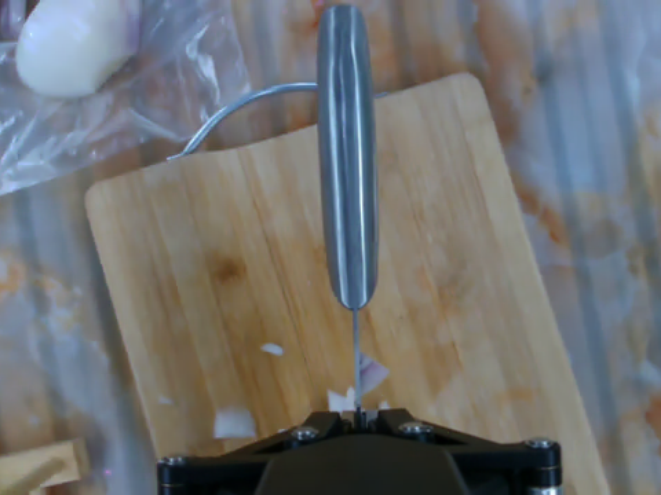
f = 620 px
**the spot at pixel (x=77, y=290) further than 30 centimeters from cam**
yep

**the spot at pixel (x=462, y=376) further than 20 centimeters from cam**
yep

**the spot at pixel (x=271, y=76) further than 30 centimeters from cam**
yep

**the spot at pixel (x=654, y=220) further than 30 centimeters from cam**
yep

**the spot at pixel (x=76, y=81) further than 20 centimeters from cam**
yep

